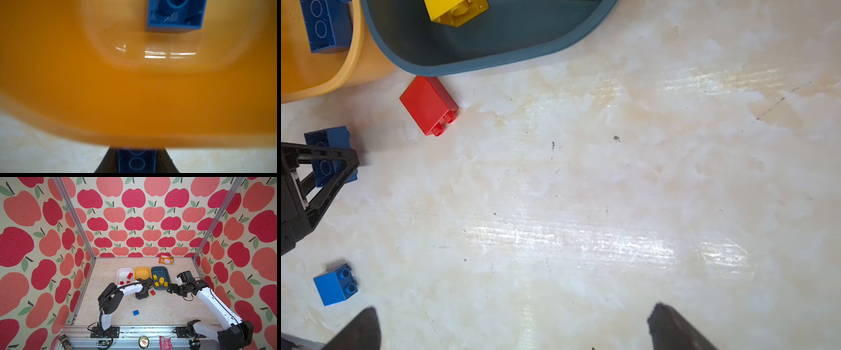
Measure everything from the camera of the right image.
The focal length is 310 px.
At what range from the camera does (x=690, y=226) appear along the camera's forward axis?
0.228 m

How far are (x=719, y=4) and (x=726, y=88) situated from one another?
0.151 feet

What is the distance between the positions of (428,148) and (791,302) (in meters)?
0.276

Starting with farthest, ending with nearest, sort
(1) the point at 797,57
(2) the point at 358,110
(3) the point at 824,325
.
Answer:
(2) the point at 358,110
(3) the point at 824,325
(1) the point at 797,57

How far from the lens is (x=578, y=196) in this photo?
24.0 cm

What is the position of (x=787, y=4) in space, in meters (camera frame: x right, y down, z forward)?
(0.123, -0.089, 0.187)

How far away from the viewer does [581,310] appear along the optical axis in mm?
262

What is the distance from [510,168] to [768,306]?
19.0 centimetres

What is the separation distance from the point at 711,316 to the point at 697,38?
17.2 centimetres

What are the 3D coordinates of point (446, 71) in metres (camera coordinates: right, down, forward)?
(-0.066, -0.056, 0.170)

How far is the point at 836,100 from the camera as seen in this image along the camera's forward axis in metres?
0.194

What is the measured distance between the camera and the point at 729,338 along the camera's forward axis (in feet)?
0.788

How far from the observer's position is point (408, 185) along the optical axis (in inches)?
10.86

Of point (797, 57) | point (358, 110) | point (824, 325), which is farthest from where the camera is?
point (358, 110)

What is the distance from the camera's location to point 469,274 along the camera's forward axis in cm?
28.1

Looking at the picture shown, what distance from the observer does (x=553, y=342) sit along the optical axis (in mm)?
276

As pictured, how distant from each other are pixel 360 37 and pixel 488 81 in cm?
9.2

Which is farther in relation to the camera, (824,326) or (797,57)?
(824,326)

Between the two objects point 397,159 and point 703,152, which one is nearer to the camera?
point 703,152

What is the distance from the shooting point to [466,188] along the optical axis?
0.858ft

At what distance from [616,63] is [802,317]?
0.616 ft

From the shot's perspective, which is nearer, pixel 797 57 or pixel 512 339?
pixel 797 57

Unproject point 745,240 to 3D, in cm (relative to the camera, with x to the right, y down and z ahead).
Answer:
(11.4, 3.8, 22.2)
